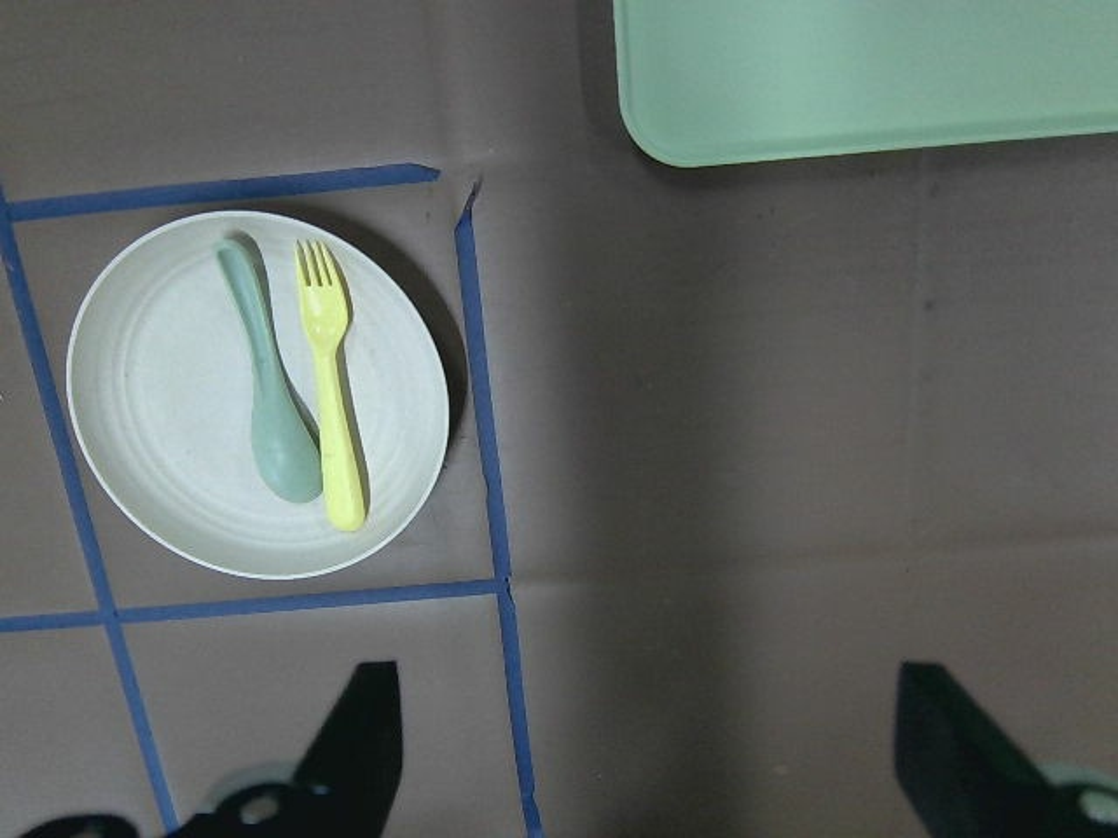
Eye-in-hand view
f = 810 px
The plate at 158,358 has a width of 20 cm.
